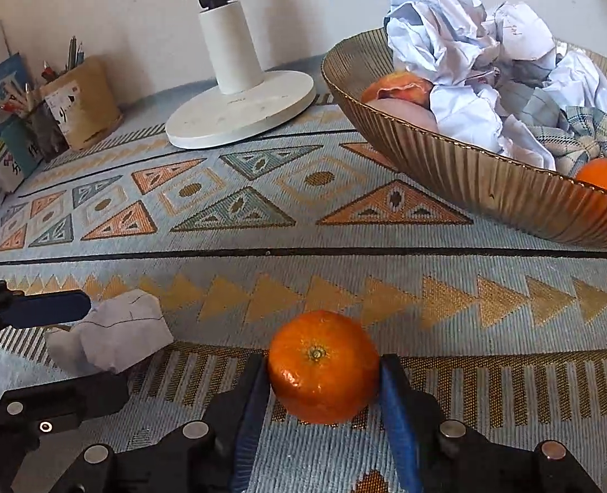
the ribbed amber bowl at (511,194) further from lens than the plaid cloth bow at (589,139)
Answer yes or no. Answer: No.
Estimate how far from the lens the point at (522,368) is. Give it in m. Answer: About 0.112m.
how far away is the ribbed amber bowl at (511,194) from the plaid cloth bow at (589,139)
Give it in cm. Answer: About 8.4cm.
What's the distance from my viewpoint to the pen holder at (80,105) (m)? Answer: About 0.369m.
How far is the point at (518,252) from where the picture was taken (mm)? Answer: About 153mm.
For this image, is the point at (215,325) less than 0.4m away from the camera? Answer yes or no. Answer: Yes.
